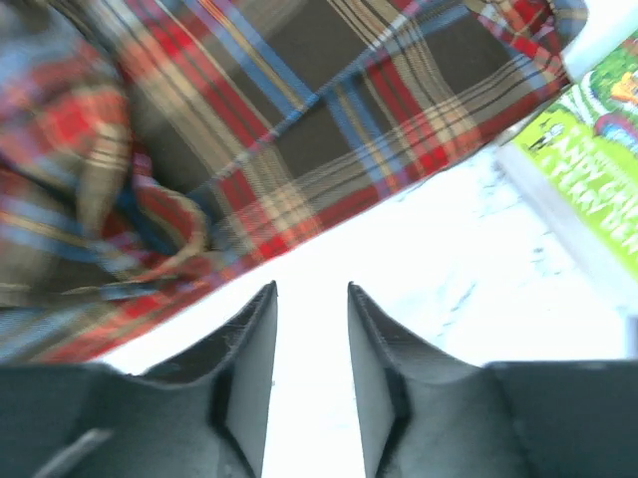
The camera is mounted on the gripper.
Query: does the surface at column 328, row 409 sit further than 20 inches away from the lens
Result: No
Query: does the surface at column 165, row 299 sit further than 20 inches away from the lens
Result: No
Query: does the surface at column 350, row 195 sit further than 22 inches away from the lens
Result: No
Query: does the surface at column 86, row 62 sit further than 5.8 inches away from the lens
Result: Yes
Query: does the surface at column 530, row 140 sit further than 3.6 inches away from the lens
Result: Yes
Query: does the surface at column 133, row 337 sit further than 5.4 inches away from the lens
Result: Yes
